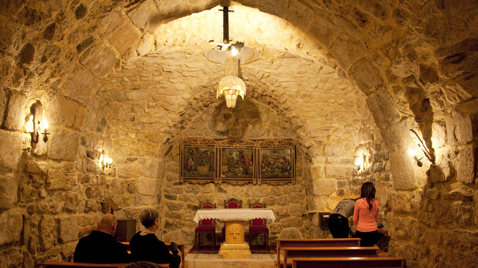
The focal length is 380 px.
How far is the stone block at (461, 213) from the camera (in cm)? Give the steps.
Endpoints: (461, 201), (461, 226)
Actual size ≈ 18.9 cm
Apparent size = 226 - 201 = 25 px
Depth = focal length * actual size / apparent size = 380 * 18.9 / 25 = 287.3 cm
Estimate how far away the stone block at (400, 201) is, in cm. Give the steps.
Endpoints: (389, 202), (411, 202)
Actual size ≈ 21.8 cm
Apparent size = 411 - 389 = 22 px
Depth = focal length * actual size / apparent size = 380 * 21.8 / 22 = 376.5 cm
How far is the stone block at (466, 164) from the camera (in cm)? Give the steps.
Endpoints: (465, 145), (465, 183)
Actual size ≈ 28.7 cm
Apparent size = 183 - 145 = 38 px
Depth = focal length * actual size / apparent size = 380 * 28.7 / 38 = 287.0 cm
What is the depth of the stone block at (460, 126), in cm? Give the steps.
Endpoints: (454, 110), (454, 145)
Actual size ≈ 26.6 cm
Apparent size = 145 - 110 = 35 px
Depth = focal length * actual size / apparent size = 380 * 26.6 / 35 = 288.8 cm
